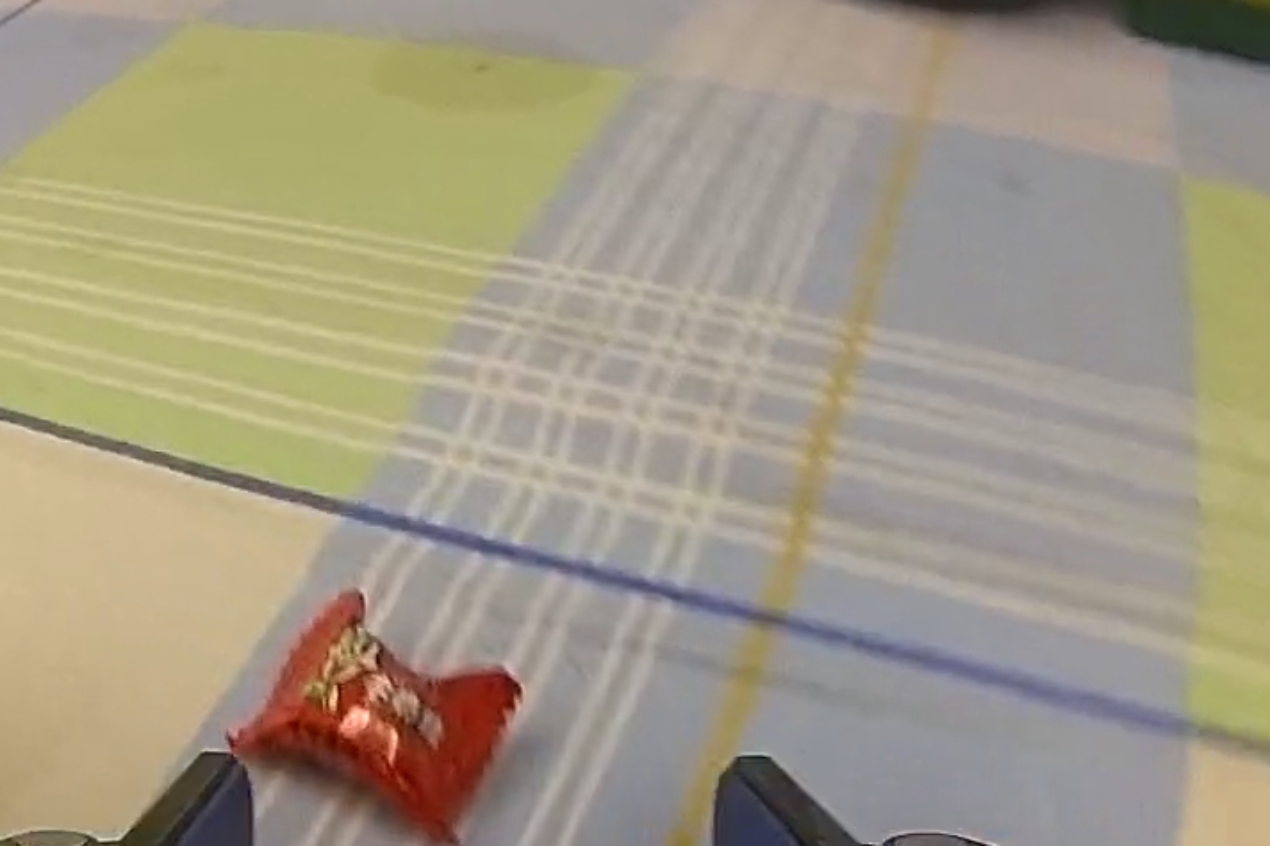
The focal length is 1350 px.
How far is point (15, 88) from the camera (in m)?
0.38
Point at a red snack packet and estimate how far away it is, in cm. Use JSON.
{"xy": [350, 707], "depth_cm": 18.5}
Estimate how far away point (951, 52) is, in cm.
35.5
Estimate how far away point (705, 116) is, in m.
0.33
